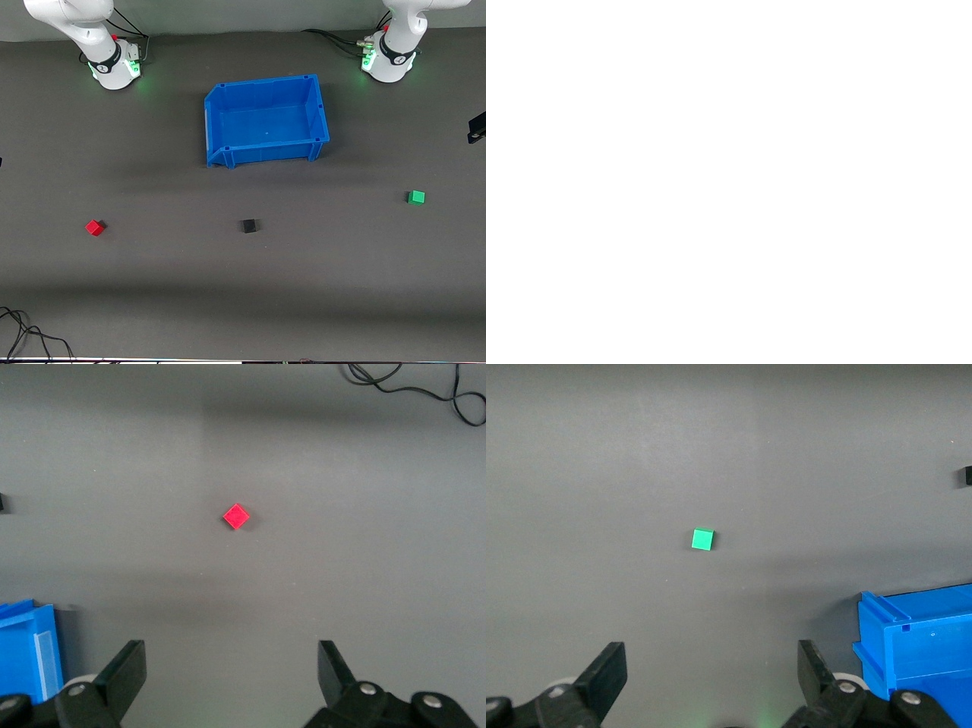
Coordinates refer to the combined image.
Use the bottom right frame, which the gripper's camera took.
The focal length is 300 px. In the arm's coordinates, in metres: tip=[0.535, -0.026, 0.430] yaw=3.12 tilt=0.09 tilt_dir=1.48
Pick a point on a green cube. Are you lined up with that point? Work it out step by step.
Green cube: at (702, 539)
Spot straight below the gripper: (727, 541)
Gap right in the picture: about -0.046 m
Gap up in the picture: about 0.009 m
Picture right, in the arm's axes = (cos(yaw), sin(yaw)) = (cos(3.12), sin(3.12)) = (-1.000, 0.022)
Picture up, in the arm's axes = (-sin(yaw), cos(yaw)) = (-0.022, -1.000)
Move = gap right * picture right + gap up * picture up = -0.046 * (-1.000, 0.022) + 0.009 * (-0.022, -1.000) = (0.046, -0.010) m
Goal = tip + move = (0.535, -0.026) + (0.046, -0.010) = (0.581, -0.036) m
Distance to move = sqrt(0.046^2 + (-0.010)^2) = 0.047 m
Lined up (within 0.02 m)? 0.047 >= 0.02, so no
